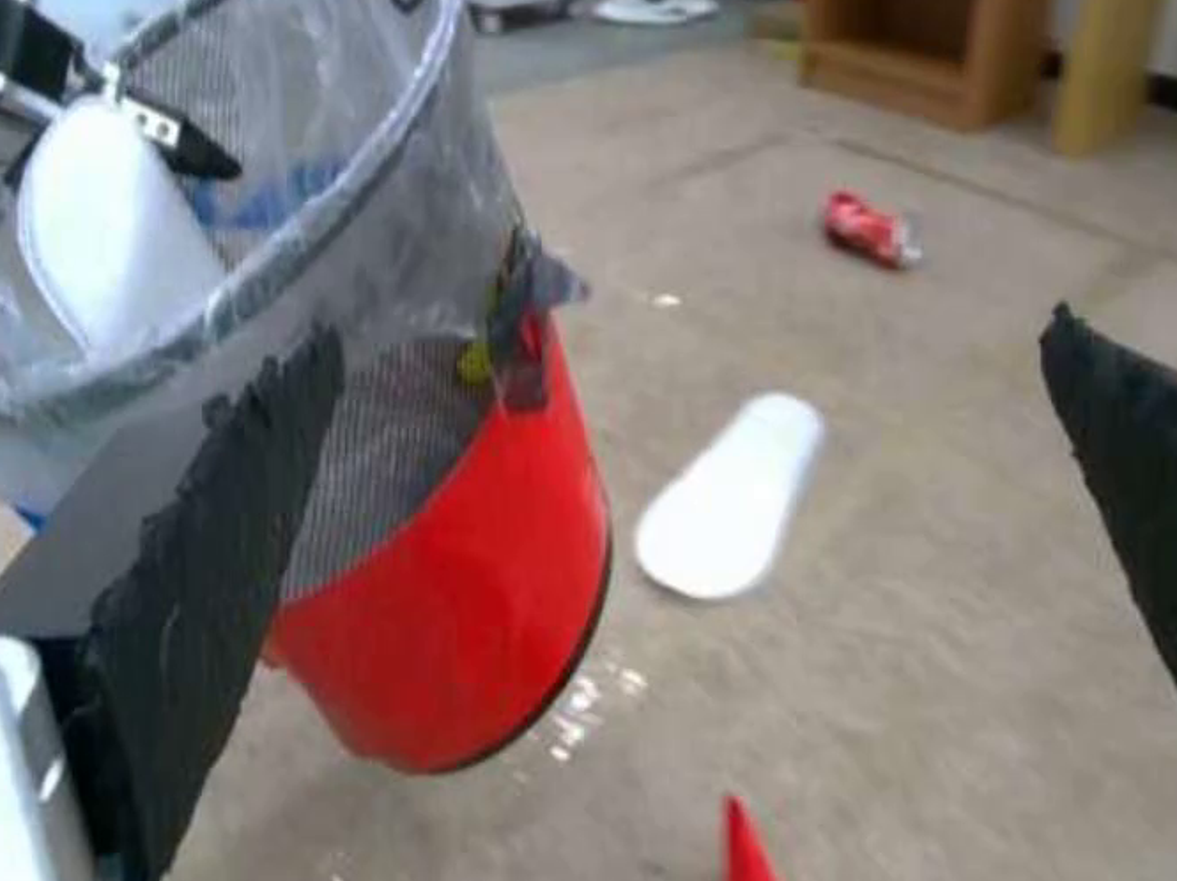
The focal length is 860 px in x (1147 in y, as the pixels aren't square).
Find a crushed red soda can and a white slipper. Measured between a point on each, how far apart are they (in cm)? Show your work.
Crushed red soda can: pixel (884, 236), depth ≈ 114.6 cm
White slipper: pixel (712, 531), depth ≈ 72.5 cm
Offset in the image plane ≈ 35.4 cm
Depth offset = 114.6 - 72.5 = 42.1 cm
Distance = sqrt(offset in the image plane^2 + depth offset^2) = sqrt(35.4^2 + 42.1^2) = 55.0 cm
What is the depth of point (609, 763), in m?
0.556
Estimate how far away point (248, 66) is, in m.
0.399
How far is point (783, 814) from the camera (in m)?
0.529
